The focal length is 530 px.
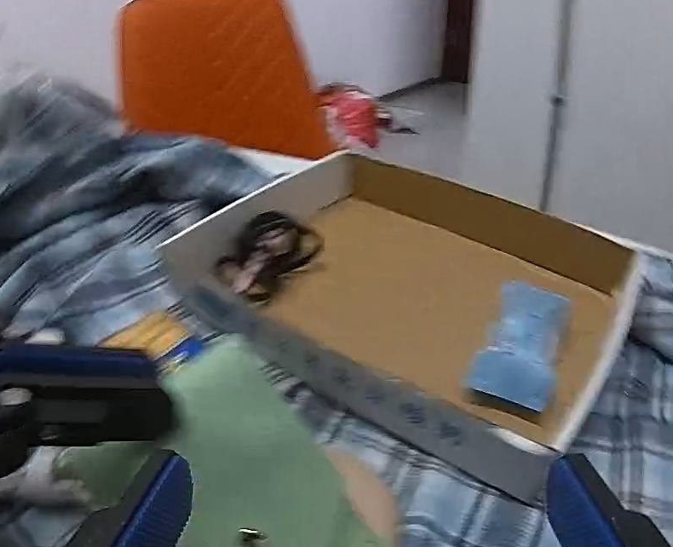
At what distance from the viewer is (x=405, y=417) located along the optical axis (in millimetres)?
219

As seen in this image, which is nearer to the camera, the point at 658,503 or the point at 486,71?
the point at 658,503

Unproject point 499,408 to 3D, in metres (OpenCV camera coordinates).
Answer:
(0.080, 0.066, 0.244)

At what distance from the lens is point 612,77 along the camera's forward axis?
1.11 metres

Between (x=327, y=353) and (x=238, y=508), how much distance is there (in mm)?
96

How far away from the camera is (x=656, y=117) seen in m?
1.08

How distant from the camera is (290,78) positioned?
0.99 metres

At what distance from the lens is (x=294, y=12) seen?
248.1 cm

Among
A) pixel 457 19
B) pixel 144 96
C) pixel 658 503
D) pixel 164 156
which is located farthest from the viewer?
pixel 457 19

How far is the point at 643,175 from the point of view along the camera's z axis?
1.17 m

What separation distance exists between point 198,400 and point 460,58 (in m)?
4.20

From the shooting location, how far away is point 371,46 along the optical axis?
315.2 cm

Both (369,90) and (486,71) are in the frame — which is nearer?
(486,71)

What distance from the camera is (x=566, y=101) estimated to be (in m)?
1.21

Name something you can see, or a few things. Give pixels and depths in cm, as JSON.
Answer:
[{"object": "orange chair", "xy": [220, 60], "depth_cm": 92.3}]

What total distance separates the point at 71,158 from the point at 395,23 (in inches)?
134.39

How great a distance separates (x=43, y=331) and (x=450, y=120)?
322.4 cm

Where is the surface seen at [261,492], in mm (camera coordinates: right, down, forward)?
(-24, 67, 151)
